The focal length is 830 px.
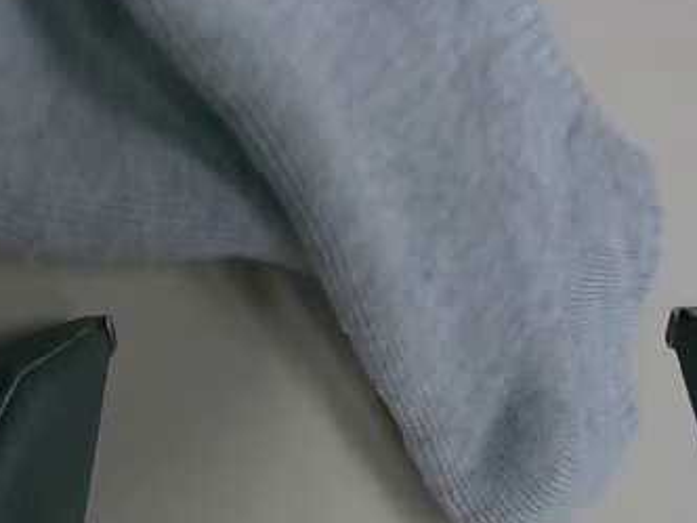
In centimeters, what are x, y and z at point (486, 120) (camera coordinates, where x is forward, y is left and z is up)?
(14.8, -2.4, 2.5)

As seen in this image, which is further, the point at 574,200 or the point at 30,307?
the point at 574,200

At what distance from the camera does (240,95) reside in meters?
0.099

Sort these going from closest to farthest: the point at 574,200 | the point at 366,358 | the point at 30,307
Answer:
1. the point at 30,307
2. the point at 366,358
3. the point at 574,200

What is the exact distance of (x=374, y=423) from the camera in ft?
0.446

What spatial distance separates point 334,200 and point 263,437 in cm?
3.6

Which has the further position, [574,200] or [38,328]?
[574,200]

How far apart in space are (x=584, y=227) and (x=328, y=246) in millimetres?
79

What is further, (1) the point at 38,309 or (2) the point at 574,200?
(2) the point at 574,200

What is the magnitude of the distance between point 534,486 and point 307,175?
0.076 m

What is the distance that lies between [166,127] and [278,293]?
0.107 ft

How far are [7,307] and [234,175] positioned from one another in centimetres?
3.3

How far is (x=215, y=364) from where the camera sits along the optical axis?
0.113m

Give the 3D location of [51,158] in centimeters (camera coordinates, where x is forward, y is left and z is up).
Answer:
(9.5, 3.5, 1.2)

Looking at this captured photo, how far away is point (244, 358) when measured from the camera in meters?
0.118

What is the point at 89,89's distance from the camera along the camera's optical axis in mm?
95

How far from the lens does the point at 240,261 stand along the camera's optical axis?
0.117 meters

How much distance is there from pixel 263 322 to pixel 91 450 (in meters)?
0.040

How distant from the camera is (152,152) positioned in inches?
4.08

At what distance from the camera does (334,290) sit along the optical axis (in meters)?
0.120

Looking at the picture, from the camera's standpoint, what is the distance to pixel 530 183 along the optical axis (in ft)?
0.504

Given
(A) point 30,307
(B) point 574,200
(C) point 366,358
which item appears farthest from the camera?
(B) point 574,200

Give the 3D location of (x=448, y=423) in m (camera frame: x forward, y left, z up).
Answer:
(0.137, -0.016, -0.027)
